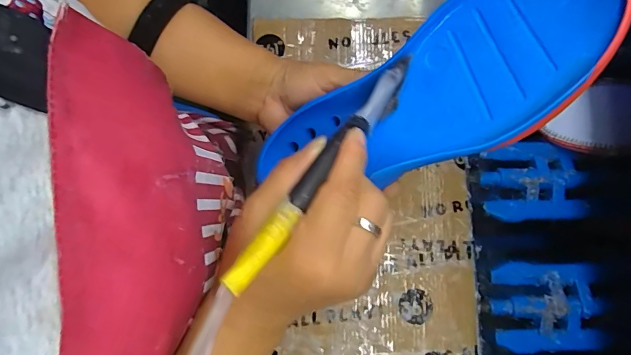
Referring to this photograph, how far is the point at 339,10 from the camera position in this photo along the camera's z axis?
1.559 feet

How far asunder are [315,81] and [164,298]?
17.9 centimetres

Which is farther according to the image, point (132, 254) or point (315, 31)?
point (315, 31)

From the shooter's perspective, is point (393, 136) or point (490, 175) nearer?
point (393, 136)

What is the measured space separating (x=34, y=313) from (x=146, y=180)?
7.2 cm

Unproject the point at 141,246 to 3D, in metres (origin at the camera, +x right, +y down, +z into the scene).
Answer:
(-0.083, 0.033, 0.199)

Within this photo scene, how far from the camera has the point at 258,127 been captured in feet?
1.458

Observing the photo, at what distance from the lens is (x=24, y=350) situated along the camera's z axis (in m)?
0.158

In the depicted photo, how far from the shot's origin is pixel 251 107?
1.109 feet

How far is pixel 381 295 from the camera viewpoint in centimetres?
41.6

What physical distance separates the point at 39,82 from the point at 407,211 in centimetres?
34.1

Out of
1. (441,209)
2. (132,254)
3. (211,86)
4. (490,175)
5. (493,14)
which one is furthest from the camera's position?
(490,175)

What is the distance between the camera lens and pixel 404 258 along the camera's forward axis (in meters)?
0.423

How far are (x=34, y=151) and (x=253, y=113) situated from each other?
0.608 feet

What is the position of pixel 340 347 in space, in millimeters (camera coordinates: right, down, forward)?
(24, 165, 407)

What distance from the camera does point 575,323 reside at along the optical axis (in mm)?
455

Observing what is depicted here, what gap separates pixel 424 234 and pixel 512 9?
0.239 m

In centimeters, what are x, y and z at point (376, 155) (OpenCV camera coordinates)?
(4.0, -1.5, 27.5)

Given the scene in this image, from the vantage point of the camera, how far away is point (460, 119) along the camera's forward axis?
0.868 ft

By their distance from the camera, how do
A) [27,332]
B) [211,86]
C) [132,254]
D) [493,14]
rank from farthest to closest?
[211,86], [493,14], [132,254], [27,332]

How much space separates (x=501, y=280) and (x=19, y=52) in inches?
18.27

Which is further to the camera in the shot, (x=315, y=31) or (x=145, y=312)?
(x=315, y=31)

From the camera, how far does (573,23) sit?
0.232 metres
